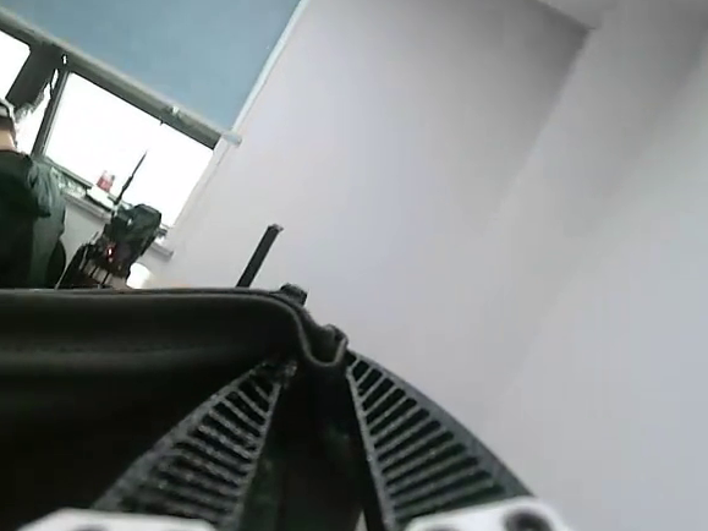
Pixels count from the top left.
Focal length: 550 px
> I'd like the distance from the camera to the plain white wall @ column 526, row 215.
[1] 272 centimeters
[2] 188 centimeters
2
> How far does the camera sit from point column 591, row 410?
[1] 80 centimeters
[2] 131 centimeters
2
> How far off is point column 231, row 217 from whoever took this picture?
[1] 212 centimeters
[2] 121 centimeters
[3] 39 centimeters
[4] 69 centimeters
1
